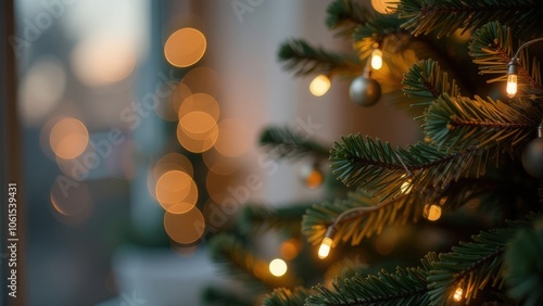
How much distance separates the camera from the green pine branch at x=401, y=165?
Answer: 0.71 m
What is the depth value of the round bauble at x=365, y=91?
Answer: 0.85 m
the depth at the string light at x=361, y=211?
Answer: 0.81 m
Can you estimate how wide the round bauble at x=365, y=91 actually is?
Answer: 0.03 m
